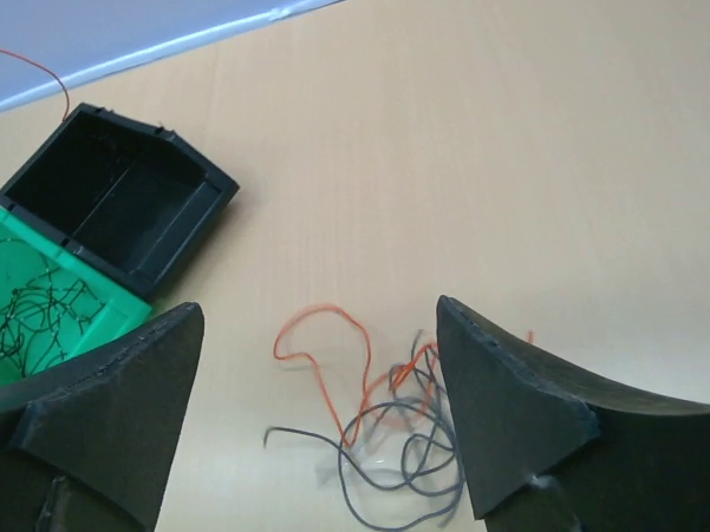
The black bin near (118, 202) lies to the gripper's left.
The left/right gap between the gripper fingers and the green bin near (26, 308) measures 28cm left.
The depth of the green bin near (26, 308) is 42cm.
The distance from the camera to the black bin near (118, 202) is 47cm.
